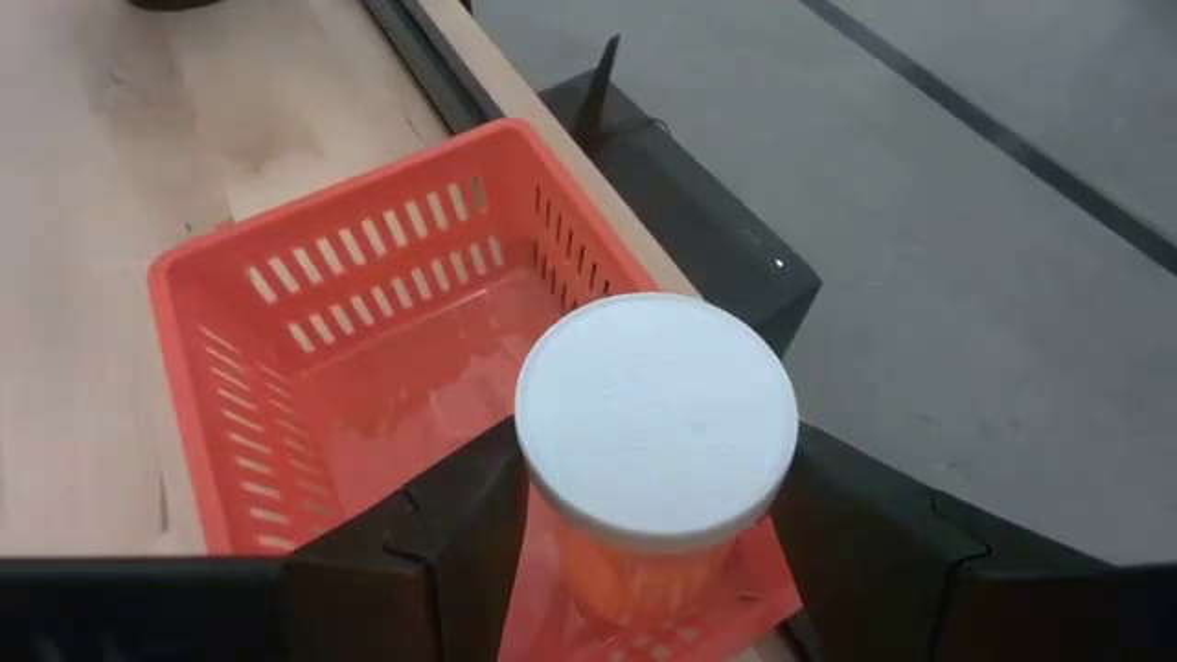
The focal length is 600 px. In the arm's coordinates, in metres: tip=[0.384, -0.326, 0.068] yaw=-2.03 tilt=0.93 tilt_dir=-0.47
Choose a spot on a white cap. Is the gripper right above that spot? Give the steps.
White cap: at (655, 403)
Spot straight below the gripper: (647, 436)
Gap right in the image ≈ 0.000 m
Gap up in the image ≈ -0.004 m
Image right, in the arm's axes = (cos(yaw), sin(yaw)) = (cos(-2.03), sin(-2.03)) = (-0.443, -0.896)
Image up, in the arm's axes = (-sin(yaw), cos(yaw)) = (0.896, -0.443)
Move = gap right · image right + gap up · image up = 0.000 · (-0.443, -0.896) + (-0.004) · (0.896, -0.443) = (-0.004, 0.002) m
Goal = tip + move = (0.384, -0.326) + (-0.004, 0.002) = (0.380, -0.324) m
Distance to move = √((-0.004)² + 0.002²) = 0.004 m
Lined up (within 0.02 m)? 0.004 < 0.02, so yes
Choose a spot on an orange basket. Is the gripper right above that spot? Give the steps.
Orange basket: at (357, 311)
Spot straight below the gripper: (647, 436)
Gap right in the image ≈ -0.086 m
Gap up in the image ≈ 0.067 m
Image right, in the arm's axes = (cos(yaw), sin(yaw)) = (cos(-2.03), sin(-2.03)) = (-0.443, -0.896)
Image up, in the arm's axes = (-sin(yaw), cos(yaw)) = (0.896, -0.443)
Move = gap right · image right + gap up · image up = -0.086 · (-0.443, -0.896) + 0.067 · (0.896, -0.443) = (0.098, 0.047) m
Goal = tip + move = (0.384, -0.326) + (0.098, 0.047) = (0.482, -0.279) m
Distance to move = √(0.098² + 0.047²) = 0.109 m
Lined up (within 0.02 m)? 0.109 ≥ 0.02, so no
